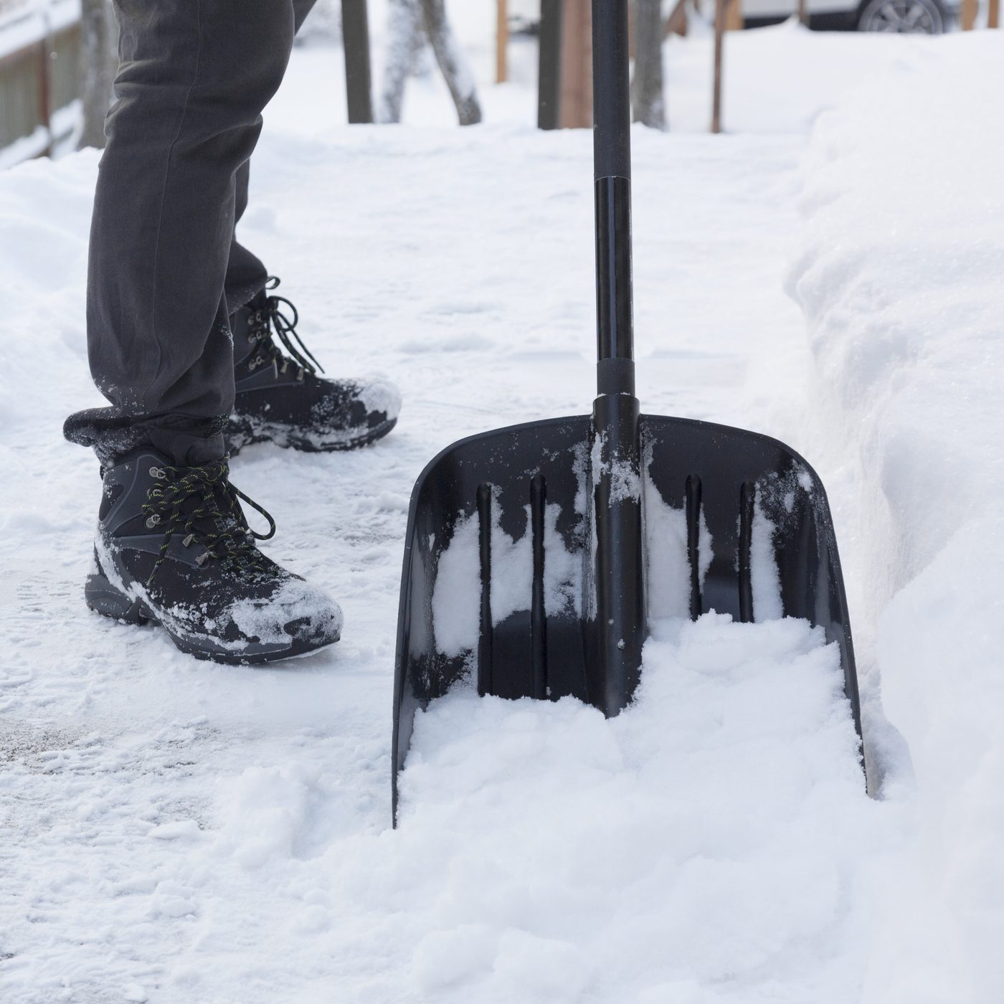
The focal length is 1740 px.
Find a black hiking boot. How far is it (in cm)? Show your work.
Pixel: (199, 566)
Opposite edges: (105, 494), (311, 650)
Size in the image = sqrt((311 - 105)^2 + (650 - 494)^2) = 258 px
Physical size: about 27.2 cm
Depth = focal length * physical size / size in the image = 1740 * 27.2 / 258 = 183.4 cm
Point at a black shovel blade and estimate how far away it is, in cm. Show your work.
Pixel: (545, 556)
Opposite edges: (401, 597), (826, 508)
Size in the image = sqrt((826 - 401)^2 + (597 - 508)^2) = 434 px
Physical size: about 40.8 cm
Depth = focal length * physical size / size in the image = 1740 * 40.8 / 434 = 163.6 cm
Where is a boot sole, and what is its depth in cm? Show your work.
Pixel: (190, 647)
Opposite edges: (83, 597), (330, 645)
Size in the image = sqrt((330 - 83)^2 + (645 - 597)^2) = 252 px
Physical size: about 26.6 cm
Depth = focal length * physical size / size in the image = 1740 * 26.6 / 252 = 183.7 cm
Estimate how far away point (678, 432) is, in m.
1.643
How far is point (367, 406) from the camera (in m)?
2.326
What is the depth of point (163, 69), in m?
1.735
